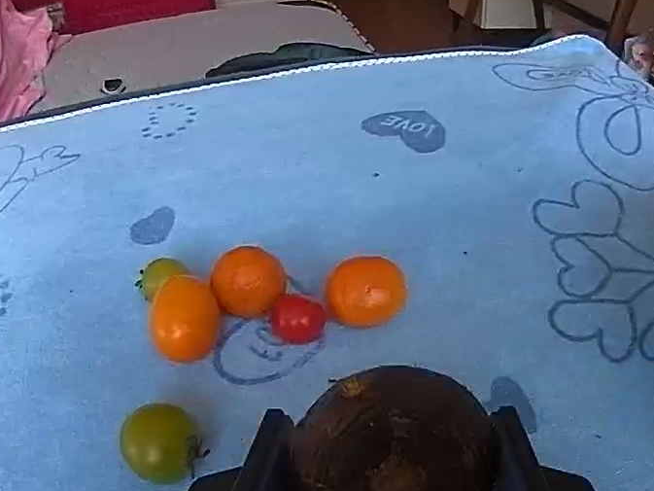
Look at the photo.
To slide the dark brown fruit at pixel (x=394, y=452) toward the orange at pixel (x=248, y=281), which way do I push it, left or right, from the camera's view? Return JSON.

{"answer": "left"}

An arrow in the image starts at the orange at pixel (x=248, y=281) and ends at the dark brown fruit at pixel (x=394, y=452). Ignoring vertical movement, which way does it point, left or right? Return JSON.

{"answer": "right"}

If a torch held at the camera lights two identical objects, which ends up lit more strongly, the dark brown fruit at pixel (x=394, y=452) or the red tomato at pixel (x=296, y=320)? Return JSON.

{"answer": "the dark brown fruit"}

